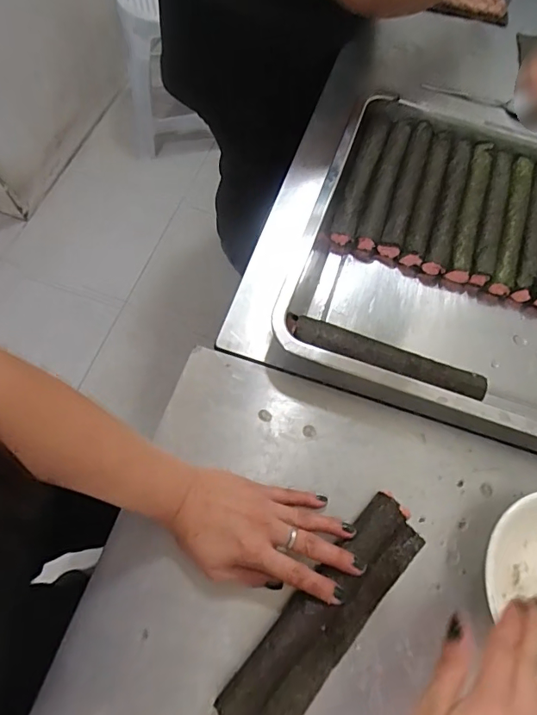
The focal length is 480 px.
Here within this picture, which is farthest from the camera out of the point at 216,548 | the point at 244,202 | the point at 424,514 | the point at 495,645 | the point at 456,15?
the point at 244,202

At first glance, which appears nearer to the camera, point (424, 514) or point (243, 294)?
point (424, 514)

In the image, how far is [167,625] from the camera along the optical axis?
42.8 cm

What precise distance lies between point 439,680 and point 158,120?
4.929ft

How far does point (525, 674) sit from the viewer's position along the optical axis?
1.086 ft

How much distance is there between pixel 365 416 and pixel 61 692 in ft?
1.064

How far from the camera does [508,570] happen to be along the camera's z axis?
434 millimetres

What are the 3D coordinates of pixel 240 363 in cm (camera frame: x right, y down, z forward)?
(-2.7, 0.4, 49.8)

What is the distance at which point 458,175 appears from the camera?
55.2 centimetres

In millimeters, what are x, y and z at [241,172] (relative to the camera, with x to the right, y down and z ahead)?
(-53, -376, 941)

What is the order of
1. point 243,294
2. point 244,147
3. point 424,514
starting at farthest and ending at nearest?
point 244,147
point 243,294
point 424,514

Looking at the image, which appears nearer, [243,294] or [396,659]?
[396,659]

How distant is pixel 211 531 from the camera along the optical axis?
410mm

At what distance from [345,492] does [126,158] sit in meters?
1.434

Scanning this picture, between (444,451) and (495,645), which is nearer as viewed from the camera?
(495,645)

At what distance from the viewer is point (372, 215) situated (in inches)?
20.56

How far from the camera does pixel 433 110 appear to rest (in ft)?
1.878

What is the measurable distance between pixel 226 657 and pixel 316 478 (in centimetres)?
15.4

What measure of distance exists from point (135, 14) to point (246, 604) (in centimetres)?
132.7

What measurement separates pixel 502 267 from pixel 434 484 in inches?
9.77

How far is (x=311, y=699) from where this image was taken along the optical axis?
414mm

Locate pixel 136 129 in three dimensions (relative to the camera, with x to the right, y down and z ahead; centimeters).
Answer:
(-40.7, -70.9, 144.6)

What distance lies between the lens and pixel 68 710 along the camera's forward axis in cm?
40.7
